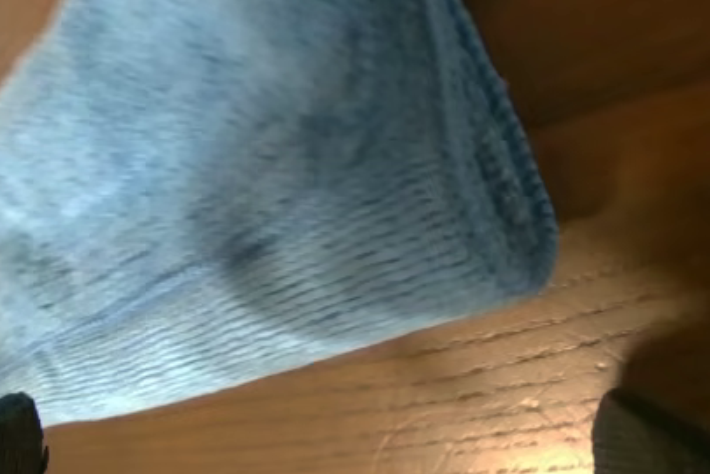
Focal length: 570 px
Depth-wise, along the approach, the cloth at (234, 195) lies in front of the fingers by 0.06 m.
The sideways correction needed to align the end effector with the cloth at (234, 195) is 0.02 m to the left.
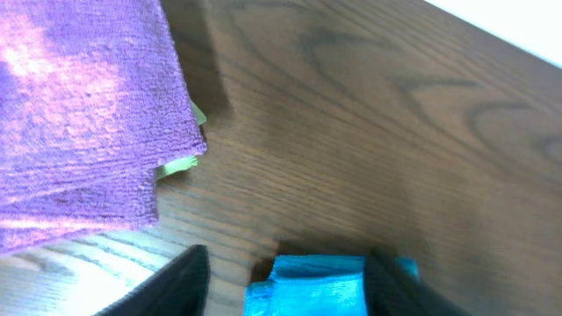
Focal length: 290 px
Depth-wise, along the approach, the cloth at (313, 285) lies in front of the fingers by 0.09 m.
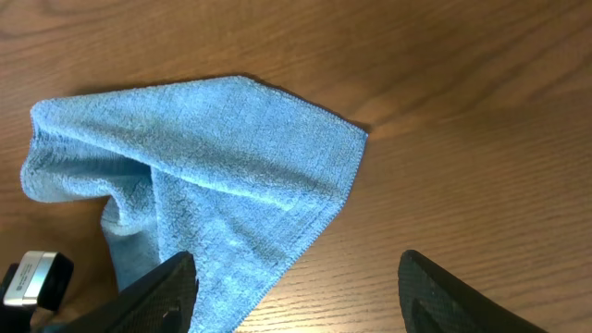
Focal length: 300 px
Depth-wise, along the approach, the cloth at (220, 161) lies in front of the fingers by 0.17 m.
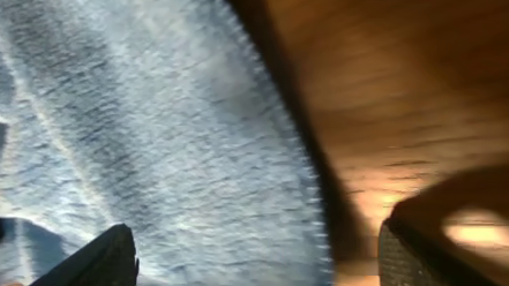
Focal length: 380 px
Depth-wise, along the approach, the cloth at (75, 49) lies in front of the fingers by 0.06 m.
